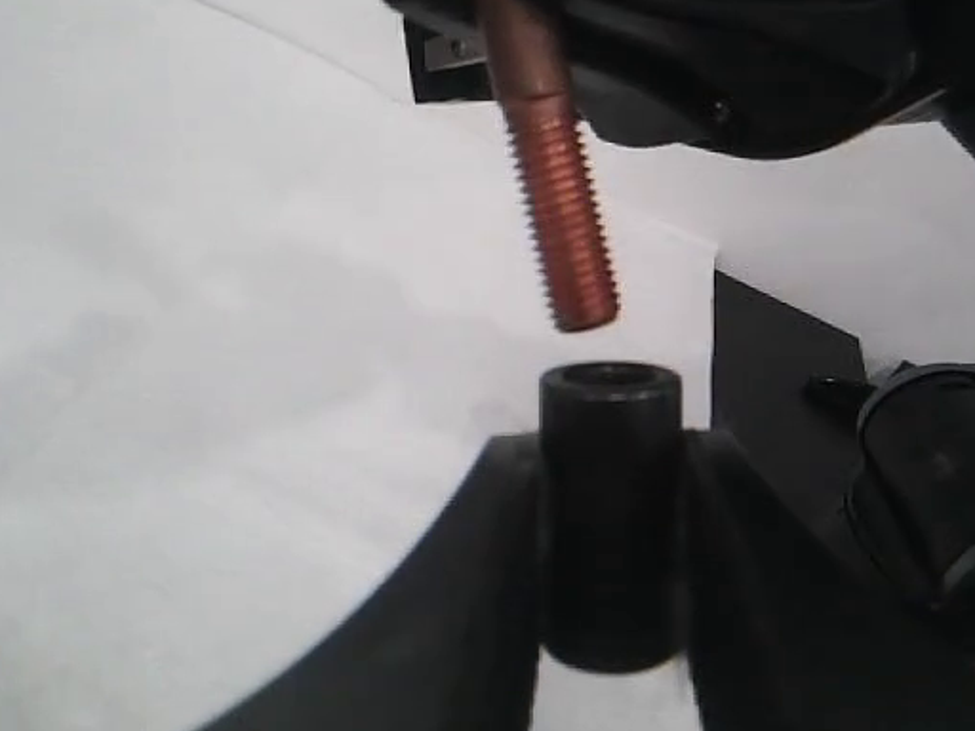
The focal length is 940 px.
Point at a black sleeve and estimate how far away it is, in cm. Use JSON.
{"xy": [610, 583], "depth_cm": 10.6}
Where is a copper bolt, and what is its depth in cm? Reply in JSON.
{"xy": [555, 164], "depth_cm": 12.4}
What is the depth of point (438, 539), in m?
0.089
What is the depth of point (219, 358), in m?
0.445
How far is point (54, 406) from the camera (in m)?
0.390
